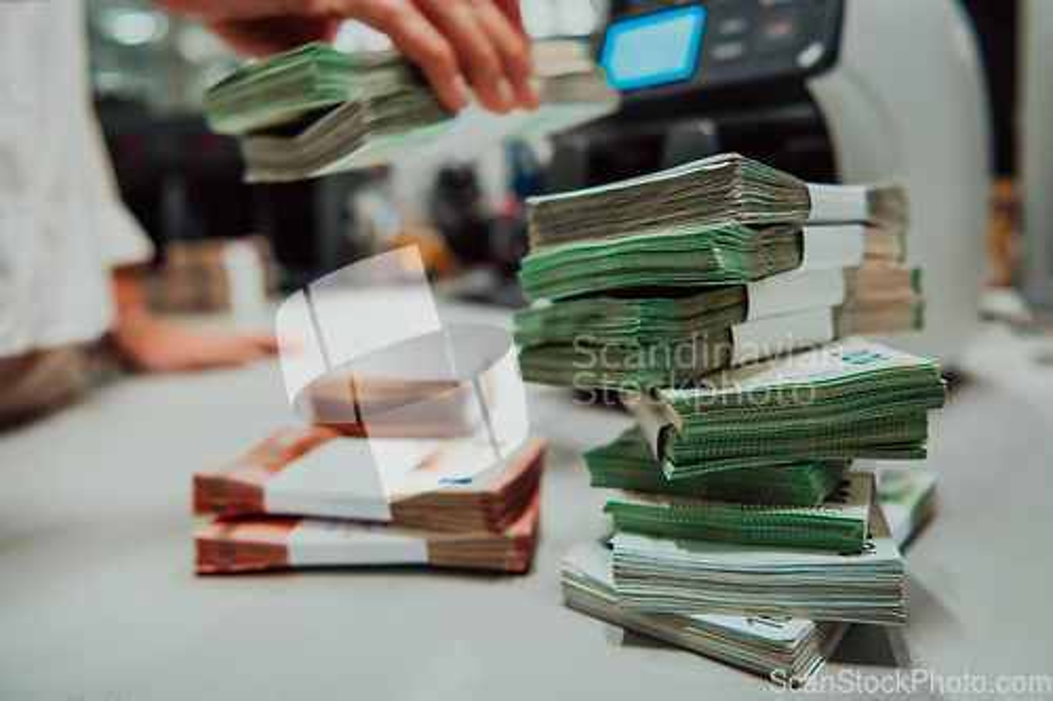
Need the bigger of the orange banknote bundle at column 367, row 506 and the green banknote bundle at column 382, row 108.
green banknote bundle
